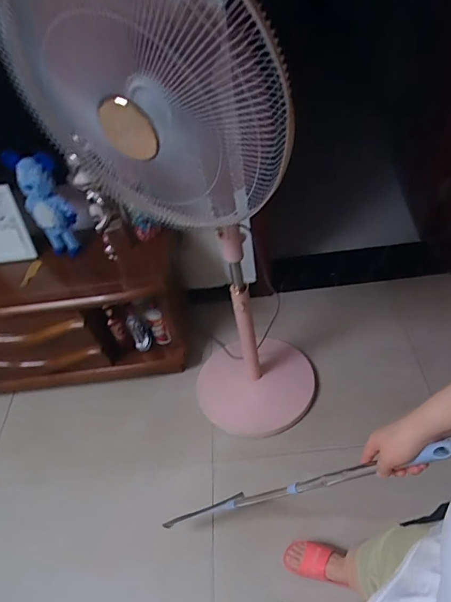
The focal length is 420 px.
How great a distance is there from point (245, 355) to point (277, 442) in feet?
1.093

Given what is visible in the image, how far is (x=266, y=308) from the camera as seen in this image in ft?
6.482

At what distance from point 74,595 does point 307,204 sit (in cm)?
176.5

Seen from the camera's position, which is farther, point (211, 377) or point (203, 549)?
point (211, 377)

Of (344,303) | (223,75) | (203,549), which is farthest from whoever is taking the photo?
(344,303)

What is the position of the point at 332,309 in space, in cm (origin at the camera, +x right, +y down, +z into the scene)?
(50.1, 5.5, 195.4)

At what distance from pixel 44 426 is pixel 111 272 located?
0.636m

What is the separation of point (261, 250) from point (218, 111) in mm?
1520

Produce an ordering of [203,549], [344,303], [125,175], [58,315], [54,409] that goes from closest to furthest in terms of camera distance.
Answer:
[125,175]
[203,549]
[58,315]
[54,409]
[344,303]

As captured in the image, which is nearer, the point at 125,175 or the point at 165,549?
the point at 125,175

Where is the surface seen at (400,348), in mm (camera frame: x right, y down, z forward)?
(708, 200, 1647)

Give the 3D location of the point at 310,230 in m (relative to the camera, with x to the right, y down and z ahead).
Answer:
(0.420, -0.319, 2.120)

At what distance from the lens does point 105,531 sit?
1.357m

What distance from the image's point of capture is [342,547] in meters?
1.123

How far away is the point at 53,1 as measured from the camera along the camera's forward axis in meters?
0.762

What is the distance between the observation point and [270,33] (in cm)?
69.0

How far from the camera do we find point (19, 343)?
1.563 metres

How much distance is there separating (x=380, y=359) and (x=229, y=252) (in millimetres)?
799

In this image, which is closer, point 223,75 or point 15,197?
point 223,75

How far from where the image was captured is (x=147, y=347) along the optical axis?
1.706 m

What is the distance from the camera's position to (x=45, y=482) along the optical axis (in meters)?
1.464

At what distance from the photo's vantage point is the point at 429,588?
0.314 meters

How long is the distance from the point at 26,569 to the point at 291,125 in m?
1.425
